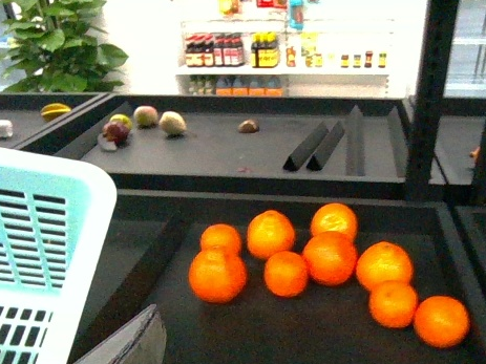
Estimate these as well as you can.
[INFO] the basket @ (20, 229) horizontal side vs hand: left
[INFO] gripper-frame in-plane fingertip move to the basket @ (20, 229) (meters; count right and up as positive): (-0.27, -0.13)
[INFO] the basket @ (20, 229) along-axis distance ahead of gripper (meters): 0.26
